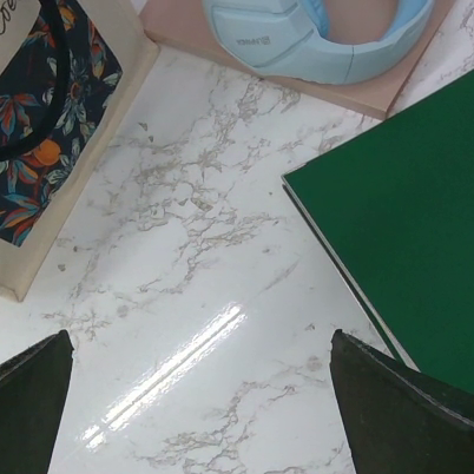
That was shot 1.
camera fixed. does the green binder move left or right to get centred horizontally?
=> left
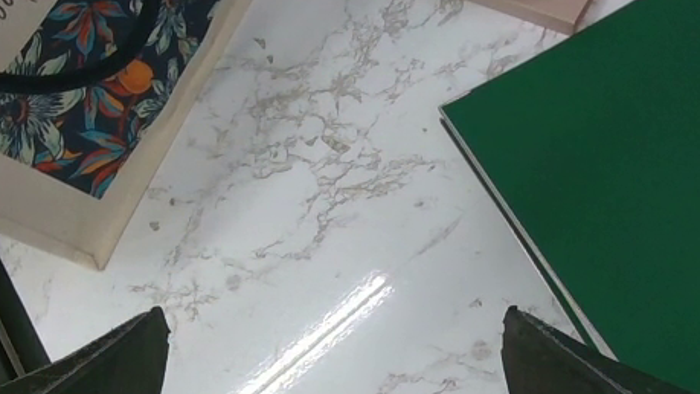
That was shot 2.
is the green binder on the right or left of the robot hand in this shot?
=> right
